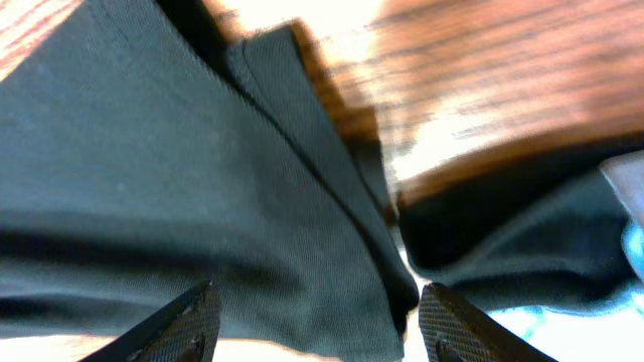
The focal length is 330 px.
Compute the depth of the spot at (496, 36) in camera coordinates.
8.8 centimeters

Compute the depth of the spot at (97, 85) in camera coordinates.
11.1 centimeters

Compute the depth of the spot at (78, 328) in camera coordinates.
19.1 centimeters

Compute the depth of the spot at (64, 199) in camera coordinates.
14.5 centimeters

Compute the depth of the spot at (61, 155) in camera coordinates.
12.9 centimeters

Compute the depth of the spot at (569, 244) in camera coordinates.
11.5 centimeters

